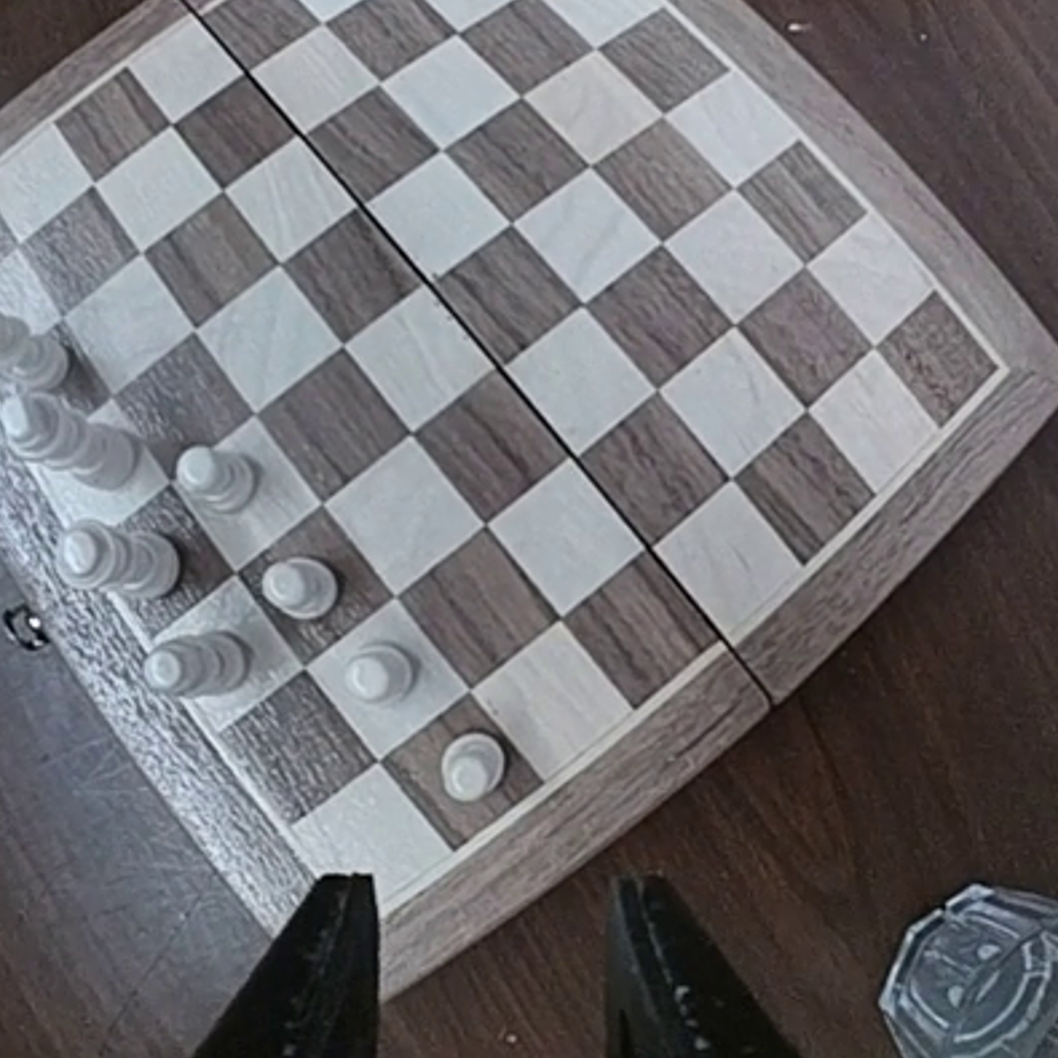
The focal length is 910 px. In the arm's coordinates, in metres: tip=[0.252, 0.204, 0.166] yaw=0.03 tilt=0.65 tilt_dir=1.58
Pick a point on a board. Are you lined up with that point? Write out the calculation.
Board: pixel (448, 212)
Going straight down, the gripper lands at: (484, 787)
Gap right in the picture ~ -0.007 m
Gap up in the picture ~ 0.150 m
Picture right, in the arm's axes = (cos(yaw), sin(yaw)) = (cos(0.03), sin(0.03)) = (1.000, 0.030)
Picture up, in the arm's axes = (-sin(yaw), cos(yaw)) = (-0.030, 1.000)
Move = gap right * picture right + gap up * picture up = -0.007 * (1.000, 0.030) + 0.150 * (-0.030, 1.000) = (-0.011, 0.150) m
Target = tip + move = (0.252, 0.204) + (-0.011, 0.150) = (0.241, 0.354) m
Length of the move = sqrt((-0.011)**2 + 0.150**2) = 0.150 m
Lined up (within 0.02 m)? 0.150 >= 0.02, so no
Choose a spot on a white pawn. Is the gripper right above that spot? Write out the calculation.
White pawn: pixel (30, 362)
Going straight down, the gripper lands at: (484, 787)
Gap right in the picture ~ -0.121 m
Gap up in the picture ~ 0.106 m
Picture right, in the arm's axes = (cos(yaw), sin(yaw)) = (cos(0.03), sin(0.03)) = (1.000, 0.030)
Picture up, in the arm's axes = (-sin(yaw), cos(yaw)) = (-0.030, 1.000)
Move = gap right * picture right + gap up * picture up = -0.121 * (1.000, 0.030) + 0.106 * (-0.030, 1.000) = (-0.124, 0.102) m
Target = tip + move = (0.252, 0.204) + (-0.124, 0.102) = (0.128, 0.306) m
Length of the move = sqrt((-0.124)**2 + 0.102**2) = 0.161 m
Lined up (within 0.02 m)? 0.161 >= 0.02, so no
